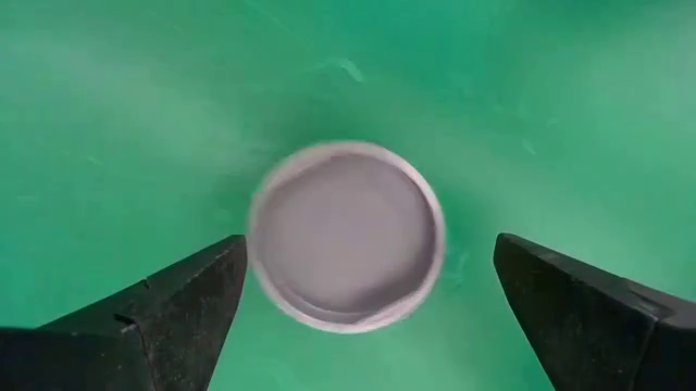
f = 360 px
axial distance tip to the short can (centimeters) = 2.7
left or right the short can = left
